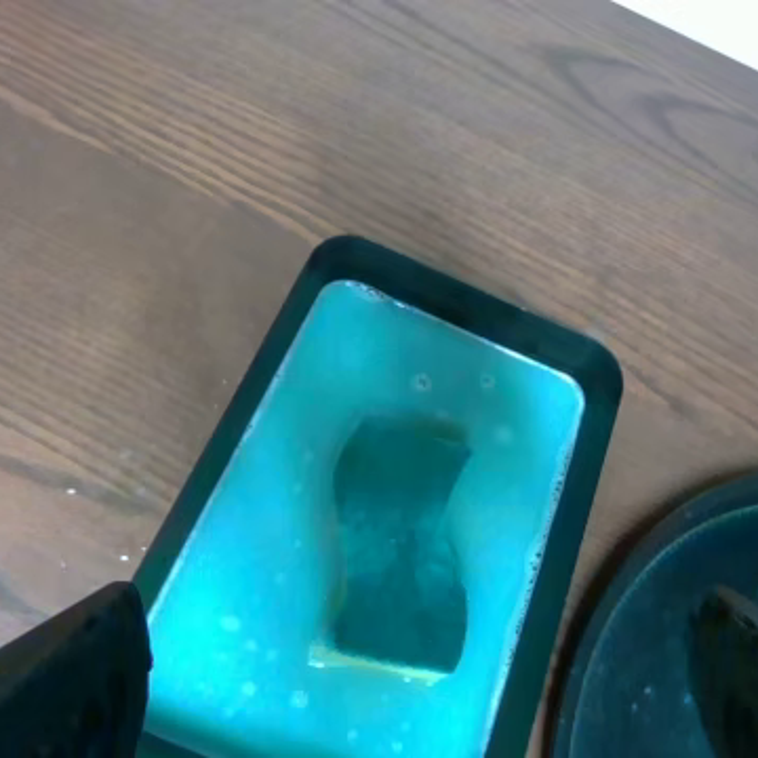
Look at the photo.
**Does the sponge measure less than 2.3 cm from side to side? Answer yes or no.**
No

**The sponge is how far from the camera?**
33.0 cm

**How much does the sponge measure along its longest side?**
11.6 cm

